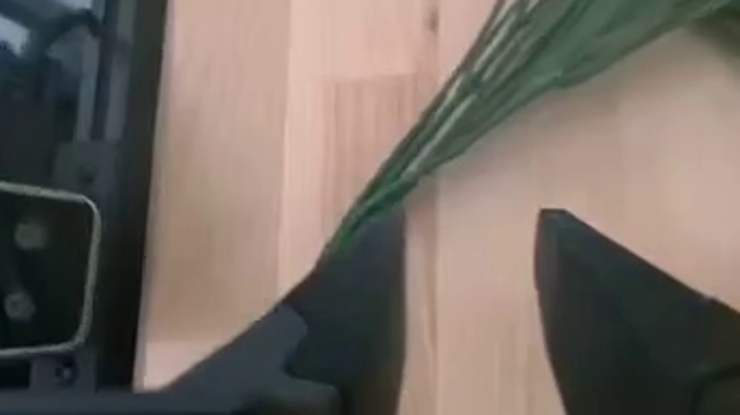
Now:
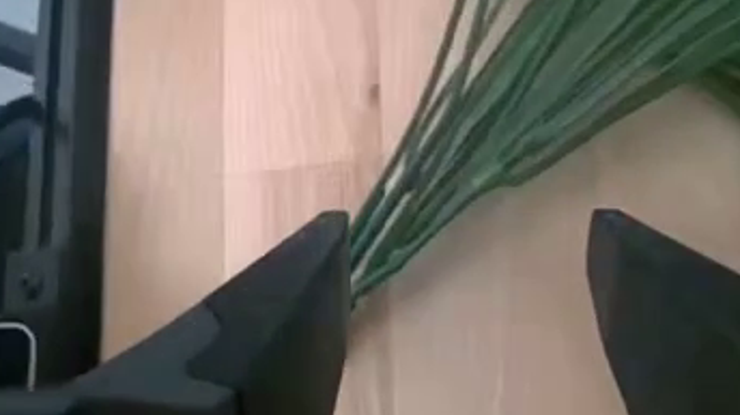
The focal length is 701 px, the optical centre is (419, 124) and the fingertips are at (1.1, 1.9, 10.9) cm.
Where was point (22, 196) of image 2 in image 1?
[77, 95]
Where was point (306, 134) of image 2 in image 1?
[369, 51]
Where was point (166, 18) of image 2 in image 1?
out of view
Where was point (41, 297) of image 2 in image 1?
[97, 183]
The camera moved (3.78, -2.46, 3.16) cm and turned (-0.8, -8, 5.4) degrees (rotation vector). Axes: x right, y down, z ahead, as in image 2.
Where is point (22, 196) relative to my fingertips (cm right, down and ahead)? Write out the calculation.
In image 1: (77, 95)
Lens distortion: small
Without the rotation = (77, 95) rotated by (0.8, 8, -5.4) degrees = (189, 113)
Shift in x = 189 - 22 = 167 px
Pixels from centre = 189 - 419 = -230 px
Depth = (focal length · move right - pixels from centre · move ahead) / shift = (701 · 3.78 - (-230) · 3.16) / 167 = (2649.78 - (-726.8)) / 167 = 3376.58 / 167 = 20.2 cm
Right of the camera = (x - centre x) · depth / focal length = (22 - 419) · 20.2 / 701 = -11.4 cm
Down from the camera = (y - centre y) · depth / focal length = (196 - 124) · 20.2 / 701 = 2.1 cm
Offset = (right, down, depth) - fingertips = (-11.4, 2.1, 20.2) - (1.1, 1.9, 10.9) = (-12.5, 0.2, 9.3) cm
Is that point where the fingertips would close? no
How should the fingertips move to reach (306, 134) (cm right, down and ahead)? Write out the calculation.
In image 1: (369, 51)
Lens distortion: small
Without the rotation = (369, 51) rotated by (0.8, 8, -5.4) degrees = (460, 42)
Shift in x = 460 - 306 = 154 px
Pixels from centre = 460 - 419 = 41 px
Depth = (focal length · move right - pixels from centre · move ahead) / shift = (701 · 3.78 - 41 · 3.16) / 154 = (2649.78 - 129.56) / 154 = 2520.22 / 154 = 16.4 cm
Right of the camera = (x - centre x) · depth / focal length = (306 - 419) · 16.4 / 701 = -2.6 cm
Down from the camera = (y - centre y) · depth / focal length = (134 - 124) · 16.4 / 701 = 0.2 cm
Offset = (right, down, depth) - fingertips = (-2.6, 0.2, 16.4) - (1.1, 1.9, 10.9) = (-3.7, -1.7, 5.5) cm
Is that point where the fingertips would close? no
